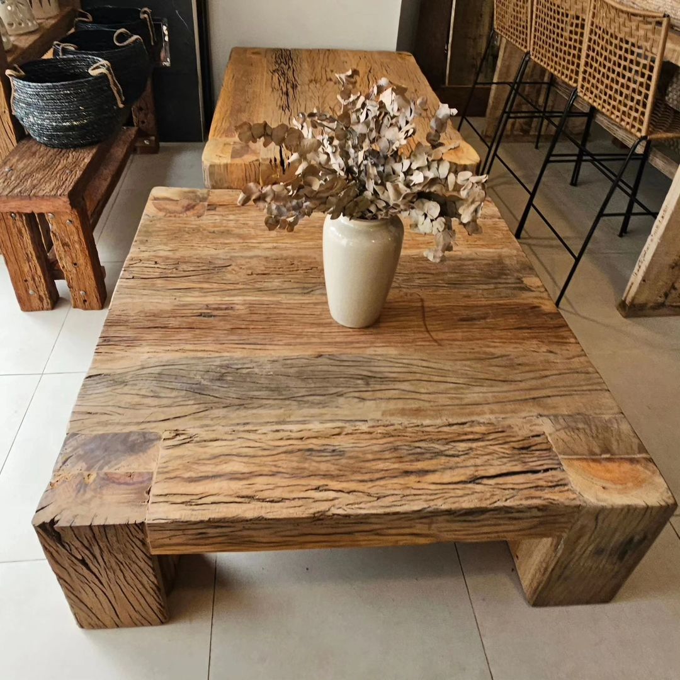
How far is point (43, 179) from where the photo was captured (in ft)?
5.89

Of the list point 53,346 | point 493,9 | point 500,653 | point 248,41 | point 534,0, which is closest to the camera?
point 500,653

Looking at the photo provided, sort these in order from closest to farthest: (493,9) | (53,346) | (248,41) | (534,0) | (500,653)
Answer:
(500,653) → (53,346) → (534,0) → (248,41) → (493,9)

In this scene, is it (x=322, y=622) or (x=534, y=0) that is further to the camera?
(x=534, y=0)

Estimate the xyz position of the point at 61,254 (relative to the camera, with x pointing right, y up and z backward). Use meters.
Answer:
(-0.87, 0.27, -1.87)

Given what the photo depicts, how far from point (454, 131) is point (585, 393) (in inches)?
50.5

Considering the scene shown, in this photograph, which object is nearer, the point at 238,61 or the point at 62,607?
the point at 62,607

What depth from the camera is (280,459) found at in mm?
1010

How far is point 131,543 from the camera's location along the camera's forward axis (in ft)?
3.19

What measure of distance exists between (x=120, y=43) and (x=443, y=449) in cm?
214

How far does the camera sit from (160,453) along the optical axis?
101cm

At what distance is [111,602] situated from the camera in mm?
1138

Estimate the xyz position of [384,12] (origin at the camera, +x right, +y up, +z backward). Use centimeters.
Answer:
(21, 152, -276)

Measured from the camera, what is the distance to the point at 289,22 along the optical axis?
2754 millimetres

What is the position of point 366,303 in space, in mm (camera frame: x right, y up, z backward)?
(55, 75, -1230)

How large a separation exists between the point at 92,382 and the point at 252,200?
461 mm

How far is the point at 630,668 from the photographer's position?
3.94 feet

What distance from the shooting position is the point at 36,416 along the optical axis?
1.61 m

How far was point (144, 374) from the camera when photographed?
1.15 metres

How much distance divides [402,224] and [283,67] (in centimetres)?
171

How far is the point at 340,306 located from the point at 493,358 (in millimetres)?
334

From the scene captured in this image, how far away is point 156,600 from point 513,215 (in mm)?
2183

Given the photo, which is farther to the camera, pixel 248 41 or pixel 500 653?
pixel 248 41
